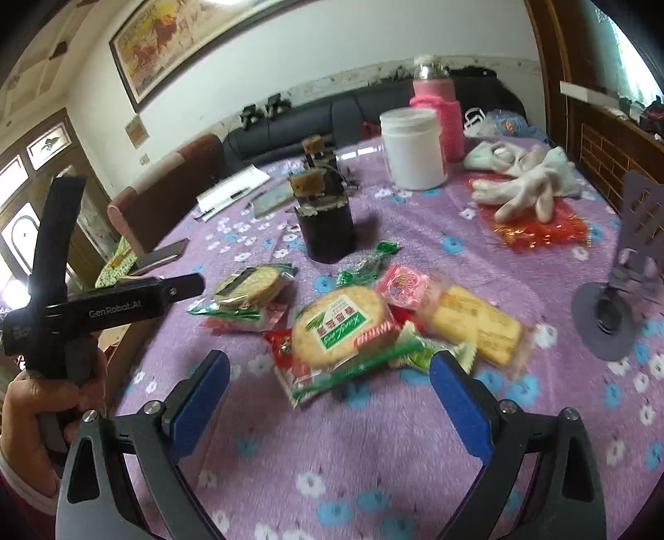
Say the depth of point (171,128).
1572 mm
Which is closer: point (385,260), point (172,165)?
Point (385,260)
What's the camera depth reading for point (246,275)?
264 mm
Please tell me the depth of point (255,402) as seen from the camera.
182 mm
